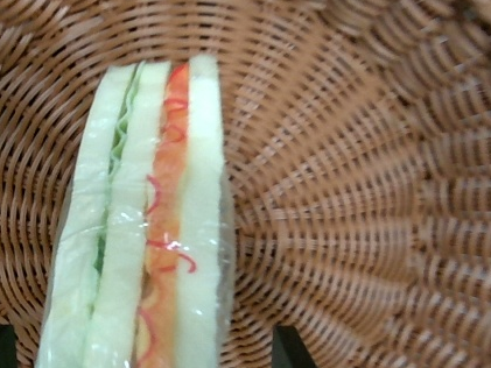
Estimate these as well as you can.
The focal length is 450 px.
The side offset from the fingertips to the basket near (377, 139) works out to 3.9 in right.
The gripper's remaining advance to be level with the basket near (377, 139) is 1.8 in.
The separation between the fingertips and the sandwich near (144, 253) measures 1.8 in.
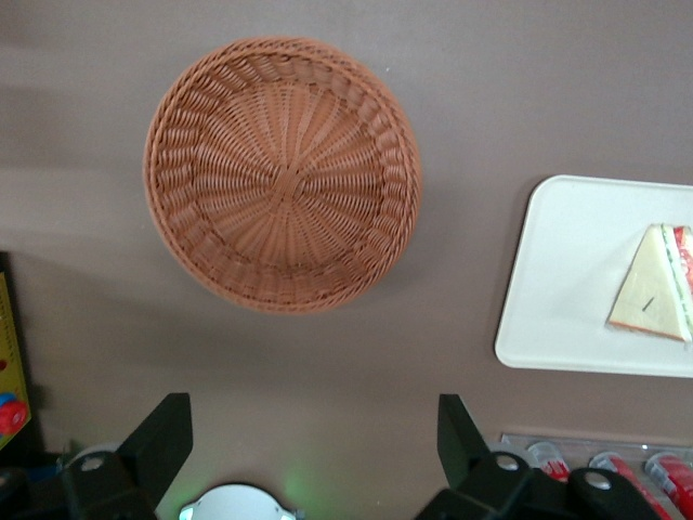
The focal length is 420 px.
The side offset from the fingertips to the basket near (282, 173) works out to 2.5 in left.
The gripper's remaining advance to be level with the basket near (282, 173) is 13.3 in.
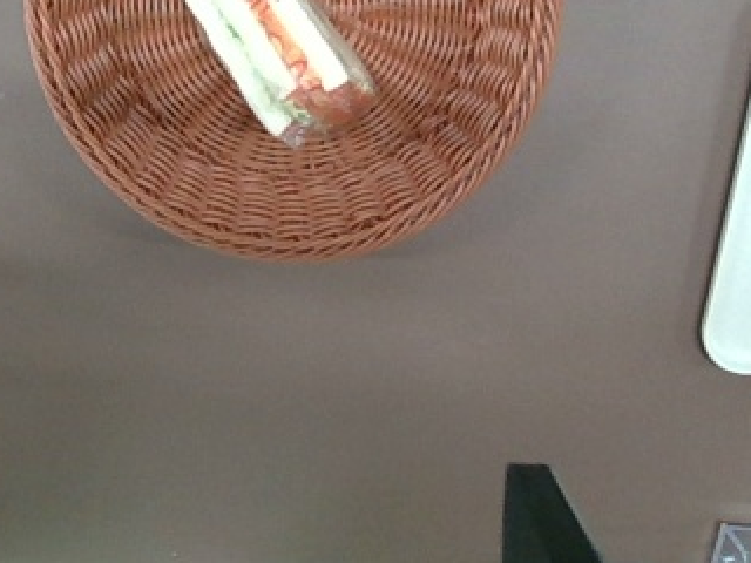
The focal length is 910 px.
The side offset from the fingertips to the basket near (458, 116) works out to 4.0 in right.
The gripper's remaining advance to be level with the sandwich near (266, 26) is 12.2 in.
